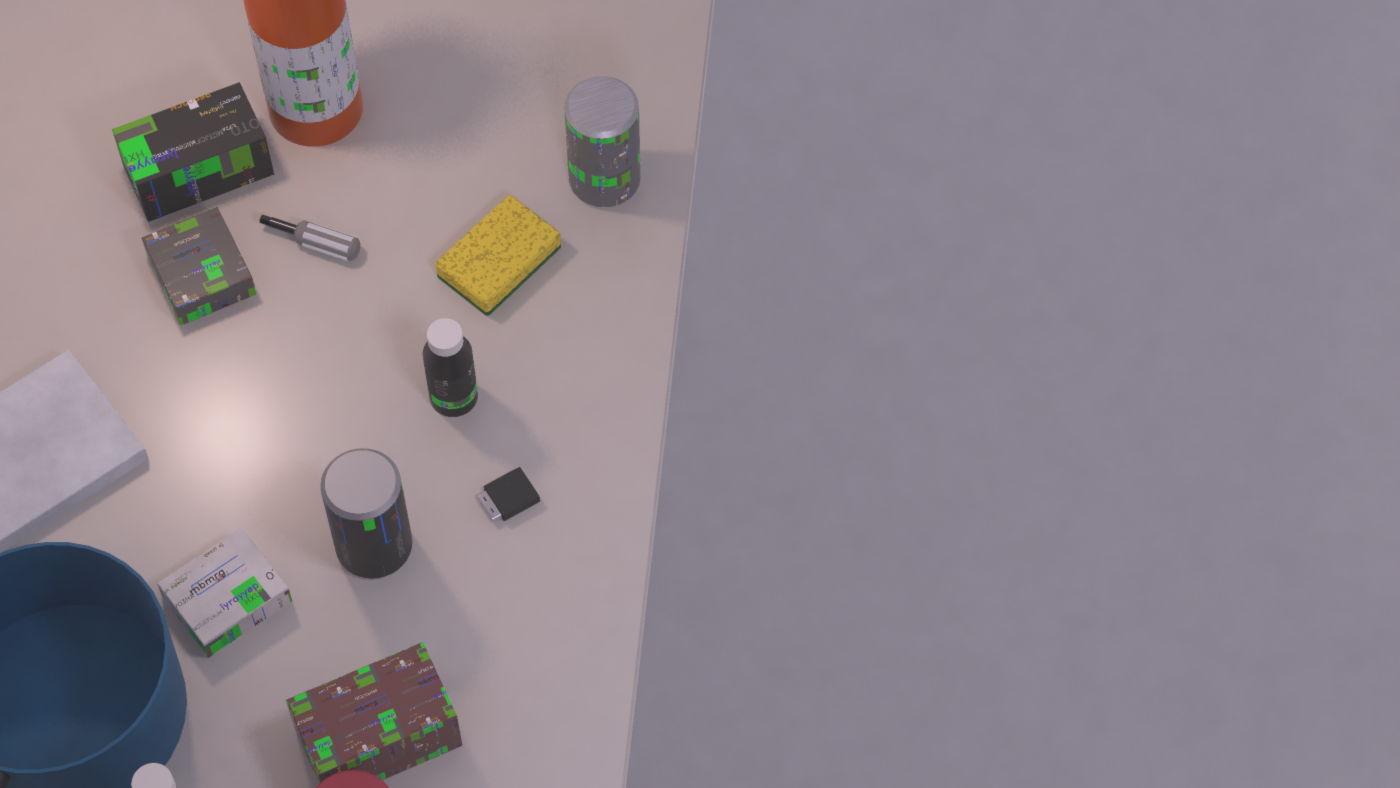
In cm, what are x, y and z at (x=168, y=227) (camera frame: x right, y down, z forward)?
(-47.7, -14.9, 255.9)

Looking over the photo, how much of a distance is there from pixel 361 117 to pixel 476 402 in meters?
0.323

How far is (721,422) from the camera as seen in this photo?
351.1 cm

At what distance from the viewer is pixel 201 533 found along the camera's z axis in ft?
8.034

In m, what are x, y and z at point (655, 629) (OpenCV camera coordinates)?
(-0.053, 0.279, 3.378)

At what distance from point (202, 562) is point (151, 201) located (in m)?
0.366

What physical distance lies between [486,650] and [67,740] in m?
0.352

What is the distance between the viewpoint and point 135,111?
8.714 feet

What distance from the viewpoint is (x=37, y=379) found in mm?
2496

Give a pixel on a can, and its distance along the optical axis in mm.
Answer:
(367, 513), 2324 mm

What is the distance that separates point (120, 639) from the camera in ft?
7.864

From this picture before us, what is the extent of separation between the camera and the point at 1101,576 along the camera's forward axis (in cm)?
341.4

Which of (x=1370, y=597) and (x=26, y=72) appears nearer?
(x=26, y=72)

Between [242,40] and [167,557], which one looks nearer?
[167,557]

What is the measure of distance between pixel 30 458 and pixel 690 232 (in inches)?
52.60

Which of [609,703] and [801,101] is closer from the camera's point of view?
[609,703]

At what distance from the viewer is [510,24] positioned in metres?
2.706

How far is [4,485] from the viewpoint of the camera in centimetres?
244.7
